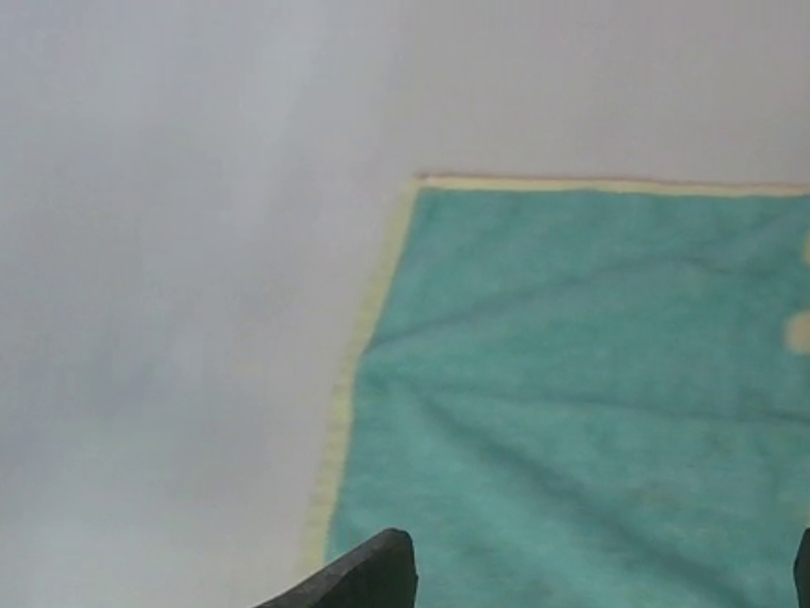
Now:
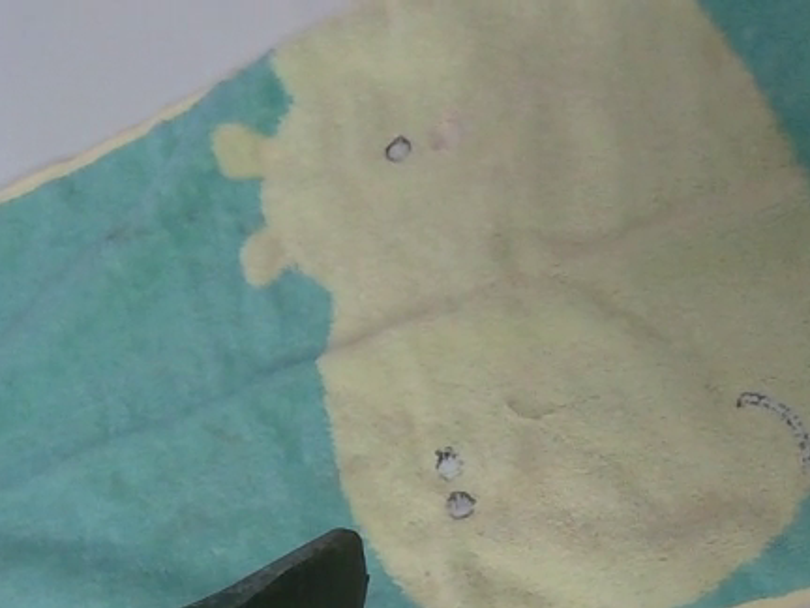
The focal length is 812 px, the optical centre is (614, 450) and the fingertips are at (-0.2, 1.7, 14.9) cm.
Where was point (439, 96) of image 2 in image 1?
out of view
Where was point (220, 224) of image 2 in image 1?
[780, 291]
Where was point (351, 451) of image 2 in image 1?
out of view
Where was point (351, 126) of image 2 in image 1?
out of view
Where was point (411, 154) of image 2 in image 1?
out of view
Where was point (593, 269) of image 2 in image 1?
out of view
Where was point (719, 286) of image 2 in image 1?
out of view
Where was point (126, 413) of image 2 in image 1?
[637, 392]
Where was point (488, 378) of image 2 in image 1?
out of view
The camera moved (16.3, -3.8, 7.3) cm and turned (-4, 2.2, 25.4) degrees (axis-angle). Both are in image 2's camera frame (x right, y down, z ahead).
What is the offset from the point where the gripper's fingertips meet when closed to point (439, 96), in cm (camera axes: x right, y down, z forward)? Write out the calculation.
Match in image 1: out of view, so can't triangulate
Estimated depth ≈ 26.8 cm
Right of the camera = (x - centre x) × depth / focal length = (439 - 614) × 26.8 / 812 = -5.8 cm
Down from the camera = (y - centre y) × depth / focal length = (96 - 450) × 26.8 / 812 = -11.7 cm
From the fingertips = (right, down, depth) - fingertips = (-5.8, -11.7, 26.8) - (-0.2, 1.7, 14.9) = (-5.6, -13.4, 11.9) cm
Would the fingertips close on that exact spot? no
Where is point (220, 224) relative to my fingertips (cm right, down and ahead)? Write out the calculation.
Match in image 1: (780, 291)
Lens distortion: small
Corrected for the turn = (780, 291) rotated by (4, -2.2, -25.4) degrees = (654, 184)
Parallax in x = 654 - 220 = 434 px
Pixels from centre = 654 - 614 = 40 px
Depth = (focal length × move right - pixels from centre × move ahead) / parallax = (812 × 16.3 - 40 × 7.3) / 434 = (13235.6 - 292) / 434 = 12943.6 / 434 = 29.8 cm
Right of the camera ≈ -14.6 cm
Down from the camera ≈ -8.4 cm
From the fingertips = (right, down, depth) - fingertips = (-14.6, -8.4, 29.8) - (-0.2, 1.7, 14.9) = (-14.4, -10.1, 14.9) cm
Would the fingertips close on that exact spot? no
